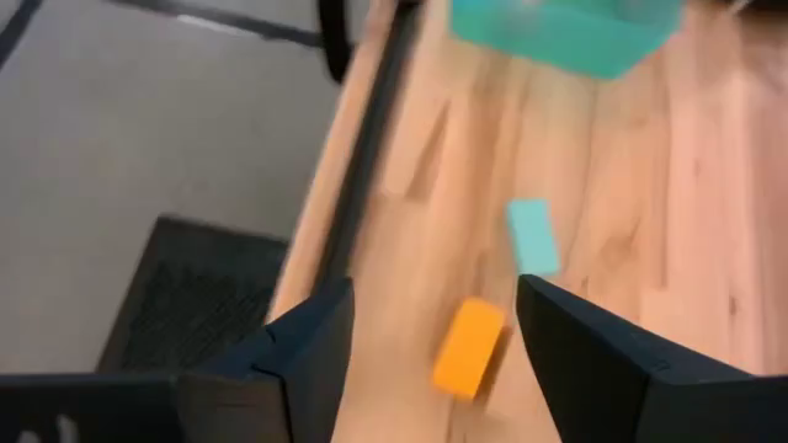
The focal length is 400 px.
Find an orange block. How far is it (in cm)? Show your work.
Position in the image: (477, 325)
Edge pixels: (450, 392), (485, 303)
Span in pixels = √((485 - 450)² + (392 - 303)²) = 96 px
True span ≈ 6.2 cm
Distance = focal length × true span / span in pixels = 400 × 6.2 / 96 = 25.8 cm
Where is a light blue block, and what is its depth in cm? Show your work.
Position in the image: (534, 247)
Edge pixels: (511, 242), (552, 233)
Span in pixels = √((552 - 511)² + (242 - 233)²) = 42 px
True span ≈ 3.4 cm
Distance = focal length × true span / span in pixels = 400 × 3.4 / 42 = 32.4 cm
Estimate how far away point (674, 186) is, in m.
0.340
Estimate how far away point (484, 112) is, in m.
0.354
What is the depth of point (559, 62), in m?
0.365
